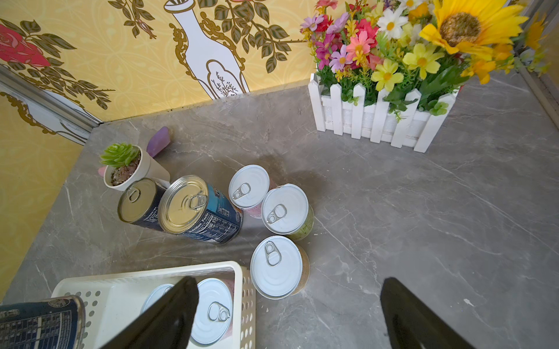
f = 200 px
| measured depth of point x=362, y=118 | 0.340 meters |
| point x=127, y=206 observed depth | 0.329 meters |
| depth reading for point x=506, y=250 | 0.266 meters |
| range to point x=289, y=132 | 0.444 meters |
